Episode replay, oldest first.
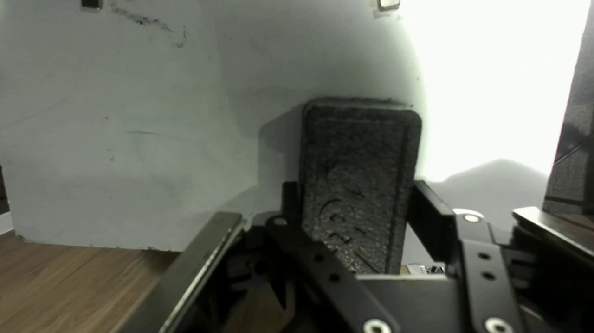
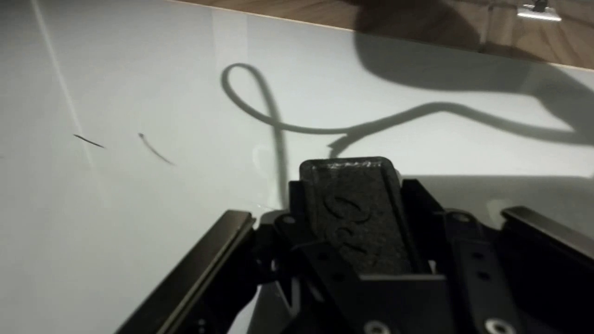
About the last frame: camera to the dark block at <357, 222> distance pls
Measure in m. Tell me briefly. It's 0.14 metres away.
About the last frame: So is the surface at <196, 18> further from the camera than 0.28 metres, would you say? Yep
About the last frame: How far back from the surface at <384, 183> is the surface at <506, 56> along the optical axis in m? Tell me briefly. The gap is 0.35 metres.
